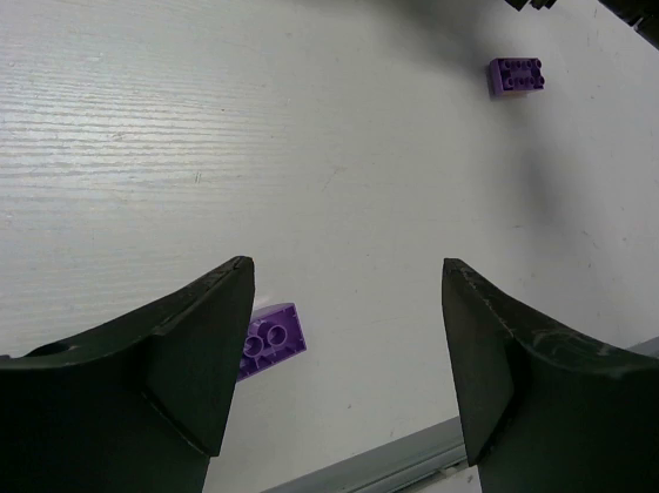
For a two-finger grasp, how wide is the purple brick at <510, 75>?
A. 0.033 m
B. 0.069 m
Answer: A. 0.033 m
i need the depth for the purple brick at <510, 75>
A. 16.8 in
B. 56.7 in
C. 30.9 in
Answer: A. 16.8 in
